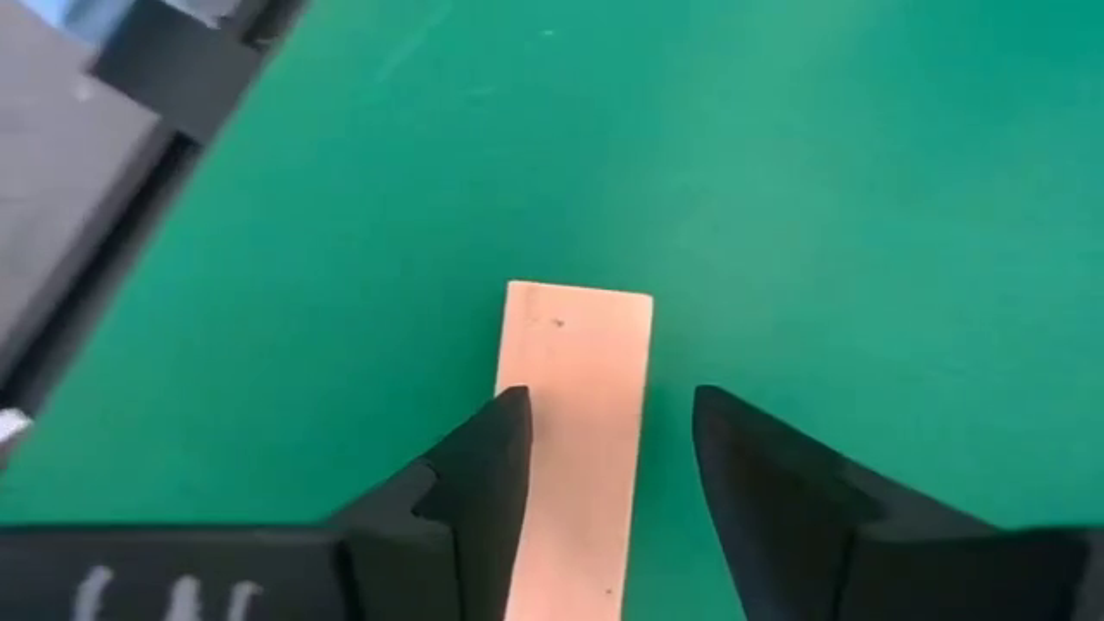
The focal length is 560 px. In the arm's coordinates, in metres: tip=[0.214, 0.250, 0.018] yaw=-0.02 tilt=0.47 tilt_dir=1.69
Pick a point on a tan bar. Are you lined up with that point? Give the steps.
Tan bar: at (578, 430)
Where the gripper would land: (607, 409)
Error right in the picture ≈ -0.006 m
Error up in the picture ≈ -0.004 m
Picture right, in the arm's axes = (cos(yaw), sin(yaw)) = (cos(-0.02), sin(-0.02)) = (1.000, -0.020)
Picture up, in the arm's axes = (-sin(yaw), cos(yaw)) = (0.020, 1.000)
Move = error right × picture right + error up × picture up = -0.006 × (1.000, -0.020) + (-0.004) × (0.020, 1.000) = (-0.006, -0.004) m
Target = tip + move = (0.214, 0.250) + (-0.006, -0.004) = (0.208, 0.246) m
Length of the move = √((-0.006)² + (-0.004)²) = 0.007 m
Lined up (within 0.02 m)? 0.007 < 0.02, so yes
